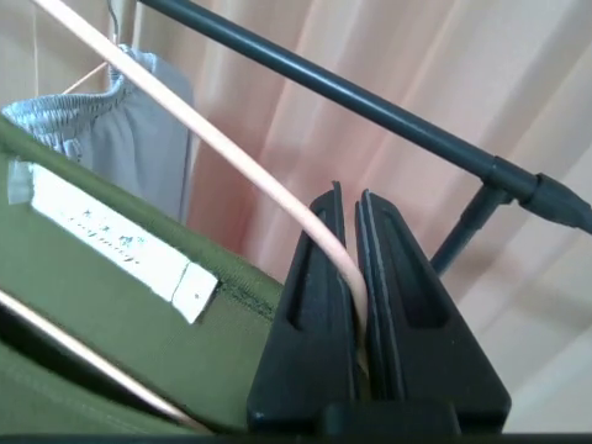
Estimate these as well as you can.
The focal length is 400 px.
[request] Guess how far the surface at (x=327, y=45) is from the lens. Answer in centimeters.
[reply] approx. 51.4 cm
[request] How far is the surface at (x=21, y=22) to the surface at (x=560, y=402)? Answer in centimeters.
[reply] approx. 119.7 cm
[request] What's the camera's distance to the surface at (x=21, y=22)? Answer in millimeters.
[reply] approx. 706 mm
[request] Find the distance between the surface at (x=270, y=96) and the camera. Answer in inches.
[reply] approx. 22.9 in
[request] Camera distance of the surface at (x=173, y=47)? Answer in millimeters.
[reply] approx. 589 mm
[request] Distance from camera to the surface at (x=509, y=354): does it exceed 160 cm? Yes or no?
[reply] no
